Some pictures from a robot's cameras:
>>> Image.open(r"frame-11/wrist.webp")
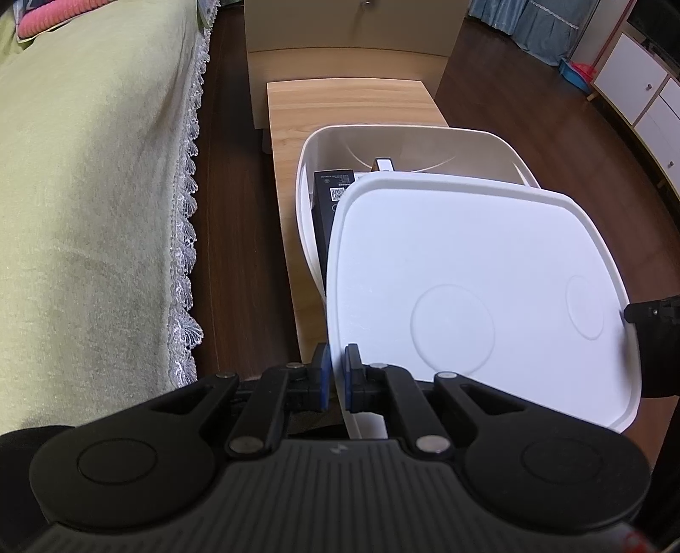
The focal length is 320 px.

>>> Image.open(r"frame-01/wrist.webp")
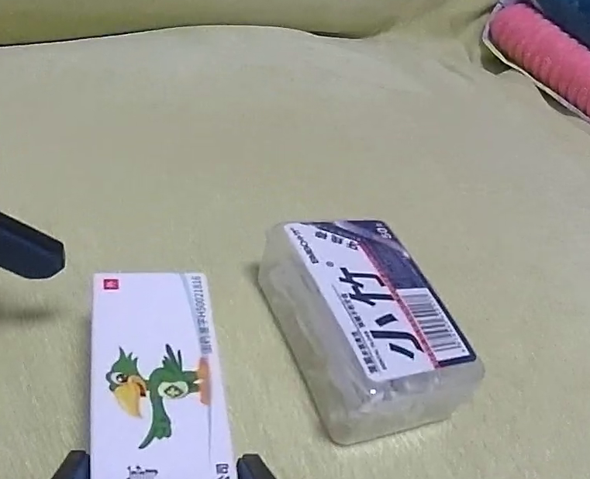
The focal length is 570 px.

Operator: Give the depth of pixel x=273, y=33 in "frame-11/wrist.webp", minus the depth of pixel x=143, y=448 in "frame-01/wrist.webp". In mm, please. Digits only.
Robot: 290
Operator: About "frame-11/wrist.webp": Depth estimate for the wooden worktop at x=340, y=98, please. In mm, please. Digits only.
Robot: 498
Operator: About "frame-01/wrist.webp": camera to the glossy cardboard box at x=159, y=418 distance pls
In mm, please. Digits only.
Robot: 128
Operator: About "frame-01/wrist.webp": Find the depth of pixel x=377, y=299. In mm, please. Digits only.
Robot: 199
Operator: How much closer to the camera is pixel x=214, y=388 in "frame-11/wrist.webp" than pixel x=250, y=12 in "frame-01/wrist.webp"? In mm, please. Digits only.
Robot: 553
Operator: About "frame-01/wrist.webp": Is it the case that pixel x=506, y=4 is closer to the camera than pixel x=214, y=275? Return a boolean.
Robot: false
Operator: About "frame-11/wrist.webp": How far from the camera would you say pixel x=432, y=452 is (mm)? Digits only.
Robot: 55
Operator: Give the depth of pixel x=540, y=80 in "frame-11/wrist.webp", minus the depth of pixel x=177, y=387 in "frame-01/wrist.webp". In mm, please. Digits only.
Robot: 1049
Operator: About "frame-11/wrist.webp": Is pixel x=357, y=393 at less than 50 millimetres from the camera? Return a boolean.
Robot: false
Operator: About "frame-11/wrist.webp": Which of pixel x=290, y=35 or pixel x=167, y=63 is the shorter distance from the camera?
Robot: pixel x=167, y=63
